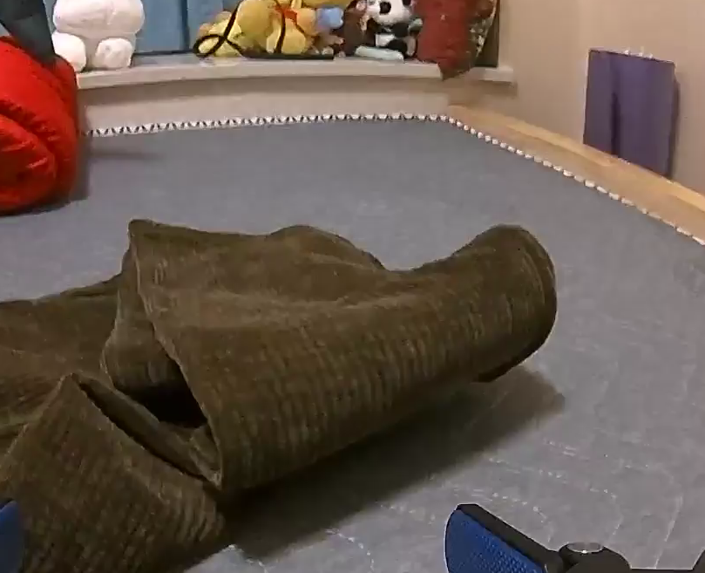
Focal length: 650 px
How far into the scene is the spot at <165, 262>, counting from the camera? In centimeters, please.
Maybe 54.5 centimeters.

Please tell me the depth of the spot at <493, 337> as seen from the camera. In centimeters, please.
Close to 36.8 centimeters.

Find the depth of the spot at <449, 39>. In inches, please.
58.5 inches, roughly.

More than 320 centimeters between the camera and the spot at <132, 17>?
No.

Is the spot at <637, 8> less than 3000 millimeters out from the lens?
Yes.

